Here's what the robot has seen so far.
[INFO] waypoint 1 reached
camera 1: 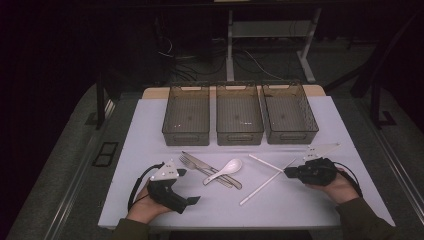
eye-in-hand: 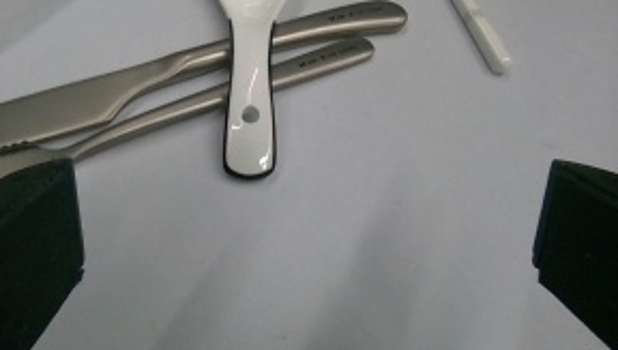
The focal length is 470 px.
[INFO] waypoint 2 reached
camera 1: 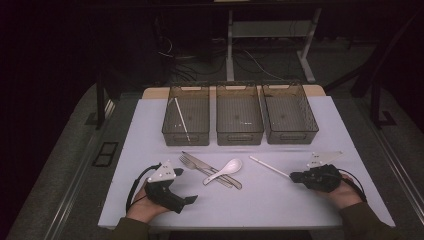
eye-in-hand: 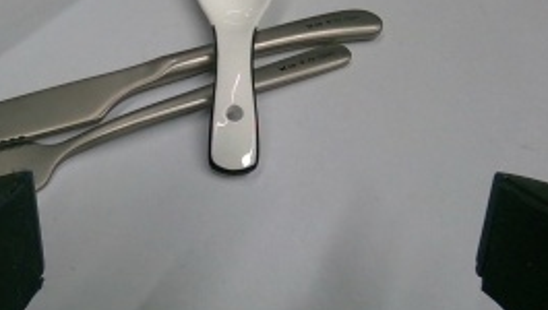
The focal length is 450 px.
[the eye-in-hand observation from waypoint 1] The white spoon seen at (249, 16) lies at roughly 18.3 centimeters from the camera.
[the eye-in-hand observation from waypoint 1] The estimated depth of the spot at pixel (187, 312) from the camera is 13.1 centimeters.
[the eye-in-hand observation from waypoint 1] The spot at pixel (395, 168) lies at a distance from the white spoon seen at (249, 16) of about 8.3 centimeters.
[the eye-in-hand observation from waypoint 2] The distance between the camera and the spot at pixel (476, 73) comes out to 21.5 centimeters.
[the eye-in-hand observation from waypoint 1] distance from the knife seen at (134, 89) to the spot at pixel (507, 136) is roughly 14.4 centimeters
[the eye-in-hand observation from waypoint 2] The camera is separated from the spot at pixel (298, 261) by 14.3 centimeters.
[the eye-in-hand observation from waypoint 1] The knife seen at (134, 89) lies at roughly 16.4 centimeters from the camera.
